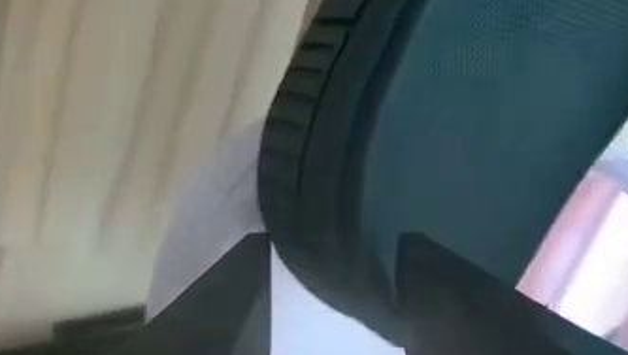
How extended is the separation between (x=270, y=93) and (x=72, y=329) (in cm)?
17.1

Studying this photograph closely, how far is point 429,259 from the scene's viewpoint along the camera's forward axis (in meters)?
0.095

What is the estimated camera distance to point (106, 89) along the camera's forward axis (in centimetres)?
27.4

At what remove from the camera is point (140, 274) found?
346 millimetres

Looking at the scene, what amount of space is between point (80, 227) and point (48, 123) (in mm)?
63

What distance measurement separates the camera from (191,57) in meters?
0.292

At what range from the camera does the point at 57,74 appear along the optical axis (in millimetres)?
257

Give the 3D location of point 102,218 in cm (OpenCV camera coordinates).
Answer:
(-10.9, 2.1, 31.1)

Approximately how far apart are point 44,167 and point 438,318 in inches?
9.36

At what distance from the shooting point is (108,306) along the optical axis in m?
0.344

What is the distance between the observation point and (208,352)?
0.210 ft

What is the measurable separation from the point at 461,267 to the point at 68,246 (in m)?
0.262

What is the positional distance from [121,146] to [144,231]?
0.058m

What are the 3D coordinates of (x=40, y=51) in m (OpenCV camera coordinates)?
(-0.115, -0.053, 0.248)

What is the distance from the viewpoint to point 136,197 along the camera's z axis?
31.6 cm

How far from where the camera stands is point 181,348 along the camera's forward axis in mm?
65

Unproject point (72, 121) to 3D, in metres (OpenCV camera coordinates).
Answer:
(-0.111, -0.025, 0.273)

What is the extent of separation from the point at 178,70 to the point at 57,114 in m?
0.060
